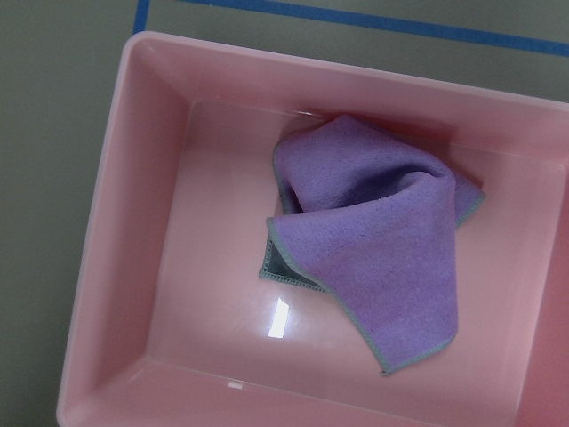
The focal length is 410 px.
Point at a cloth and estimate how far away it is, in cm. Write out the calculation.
Location: (373, 258)
Opposite edges: (272, 162), (456, 300)
Apparent span = √((456 − 272)² + (300 − 162)²) = 230 px
Real span ≈ 16.8 cm
Distance = focal length × real span ÷ apparent span = 410 × 16.8 ÷ 230 = 29.9 cm
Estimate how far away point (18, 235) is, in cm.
35.2
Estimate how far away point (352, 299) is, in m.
0.30
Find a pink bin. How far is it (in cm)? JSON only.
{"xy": [134, 222], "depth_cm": 28.6}
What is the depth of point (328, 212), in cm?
26.3
